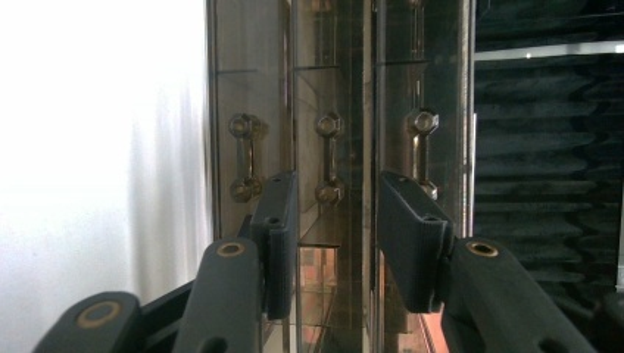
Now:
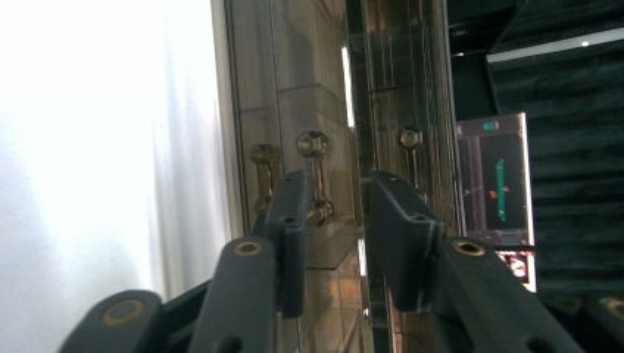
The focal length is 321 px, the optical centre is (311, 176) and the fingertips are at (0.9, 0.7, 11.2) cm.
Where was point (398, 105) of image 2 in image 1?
[412, 82]
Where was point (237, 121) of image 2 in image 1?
[213, 84]
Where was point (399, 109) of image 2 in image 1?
[414, 88]
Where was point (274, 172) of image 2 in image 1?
[256, 150]
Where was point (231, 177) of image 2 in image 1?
[204, 151]
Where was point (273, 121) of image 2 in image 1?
[258, 88]
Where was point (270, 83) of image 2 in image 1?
[258, 40]
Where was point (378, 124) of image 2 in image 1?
[386, 102]
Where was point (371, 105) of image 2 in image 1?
[379, 80]
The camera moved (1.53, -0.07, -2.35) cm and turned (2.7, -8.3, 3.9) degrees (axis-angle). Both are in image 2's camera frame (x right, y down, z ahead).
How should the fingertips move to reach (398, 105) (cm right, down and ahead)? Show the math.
Match in image 1: (412, 82)
Lens distortion: small
Corrected for the turn = (412, 82) rotated by (-2.7, 8.3, -3.9) degrees = (458, 85)
Disparity in x = 458 − 398 = 60 px
Pixels from centre = 458 − 311 = 147 px
Depth = (focal length × move right − pixels from centre × move ahead) ÷ disparity = (321 × 1.53 − 147 × (-2.35)) ÷ 60 = (491.13 − (-345.45)) ÷ 60 = 836.58 ÷ 60 = 13.9 cm
Right of the camera = (x − centre x) × depth ÷ focal length = (398 − 311) × 13.9 ÷ 321 = 3.8 cm
Down from the camera = (y − centre y) × depth ÷ focal length = (105 − 176) × 13.9 ÷ 321 = -3.1 cm
Offset = (right, down, depth) − fingertips = (3.8, -3.1, 13.9) − (0.9, 0.7, 11.2) = (2.9, -3.8, 2.7) cm
Between the fingers? no
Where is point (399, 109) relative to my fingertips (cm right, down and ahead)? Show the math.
Match in image 1: (414, 88)
Lens distortion: small
Corrected for the turn = (414, 88) rotated by (-2.7, 8.3, -3.9) degrees = (460, 91)
Disparity in x = 460 − 399 = 61 px
Pixels from centre = 460 − 311 = 149 px
Depth = (focal length × move right − pixels from centre × move ahead) ÷ disparity = (321 × 1.53 − 149 × (-2.35)) ÷ 61 = (491.13 − (-350.15)) ÷ 61 = 841.28 ÷ 61 = 13.8 cm
Right of the camera = (x − centre x) × depth ÷ focal length = (399 − 311) × 13.8 ÷ 321 = 3.8 cm
Down from the camera = (y − centre y) × depth ÷ focal length = (109 − 176) × 13.8 ÷ 321 = -2.9 cm
Offset = (right, down, depth) − fingertips = (3.8, -2.9, 13.8) − (0.9, 0.7, 11.2) = (2.9, -3.6, 2.6) cm
Between the fingers? no
